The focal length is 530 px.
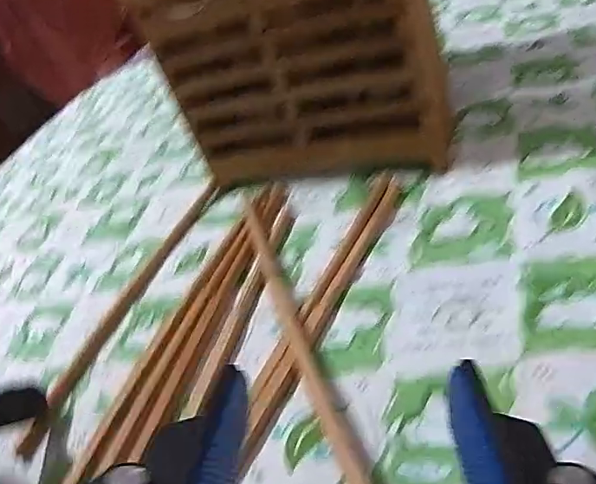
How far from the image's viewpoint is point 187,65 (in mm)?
271

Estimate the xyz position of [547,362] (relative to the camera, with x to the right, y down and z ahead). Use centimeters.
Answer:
(8.1, 4.0, 15.7)

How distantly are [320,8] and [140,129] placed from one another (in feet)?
0.979

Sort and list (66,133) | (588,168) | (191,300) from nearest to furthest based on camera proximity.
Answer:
1. (588,168)
2. (191,300)
3. (66,133)

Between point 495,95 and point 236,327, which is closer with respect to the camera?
point 236,327

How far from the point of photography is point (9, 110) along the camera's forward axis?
6.853ft

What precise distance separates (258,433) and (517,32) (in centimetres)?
33.7

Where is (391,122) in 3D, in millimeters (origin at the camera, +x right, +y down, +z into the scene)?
(46, -59, 255)

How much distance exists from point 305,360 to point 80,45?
6.515 feet

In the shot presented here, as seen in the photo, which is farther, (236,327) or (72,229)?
(72,229)

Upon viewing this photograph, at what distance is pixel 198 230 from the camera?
0.300m

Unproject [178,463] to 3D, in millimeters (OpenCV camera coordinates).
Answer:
(-21, 38, 84)

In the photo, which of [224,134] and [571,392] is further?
[224,134]

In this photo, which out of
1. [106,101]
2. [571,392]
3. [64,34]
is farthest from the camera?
[64,34]

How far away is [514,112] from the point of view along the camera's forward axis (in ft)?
0.894

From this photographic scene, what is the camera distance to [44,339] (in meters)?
0.277

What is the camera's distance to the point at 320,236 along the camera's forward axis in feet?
0.841

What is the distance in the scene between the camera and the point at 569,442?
0.134 m

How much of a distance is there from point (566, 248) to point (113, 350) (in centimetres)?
21.0

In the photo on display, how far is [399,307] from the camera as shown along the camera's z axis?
0.201 m

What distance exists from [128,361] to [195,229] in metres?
0.094

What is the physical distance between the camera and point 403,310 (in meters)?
0.200
